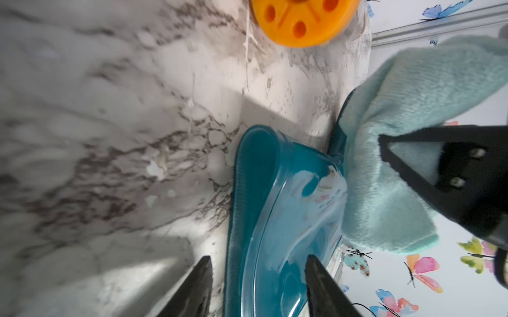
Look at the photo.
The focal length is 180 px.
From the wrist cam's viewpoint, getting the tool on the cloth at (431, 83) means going up.
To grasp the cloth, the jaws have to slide right.
